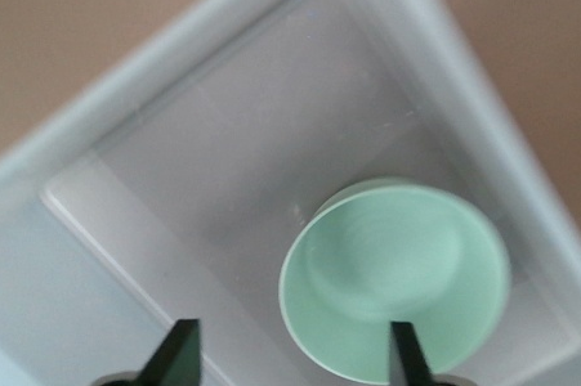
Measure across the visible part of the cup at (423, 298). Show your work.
Actual size ≈ 12.1 cm
Edges: (299, 236), (491, 333)
Size in pixels = √((491 - 299)² + (333 - 236)²) = 215 px
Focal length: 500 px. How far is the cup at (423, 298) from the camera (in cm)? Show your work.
Distance = focal length × actual size / size in pixels = 500 × 12.1 / 215 = 28.1 cm
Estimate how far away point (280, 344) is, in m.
0.337
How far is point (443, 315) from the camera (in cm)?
31.0
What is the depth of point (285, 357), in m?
0.341
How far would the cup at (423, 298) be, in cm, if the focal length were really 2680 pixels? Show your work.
Distance = focal length × actual size / size in pixels = 2680 × 12.1 / 215 = 150.8 cm
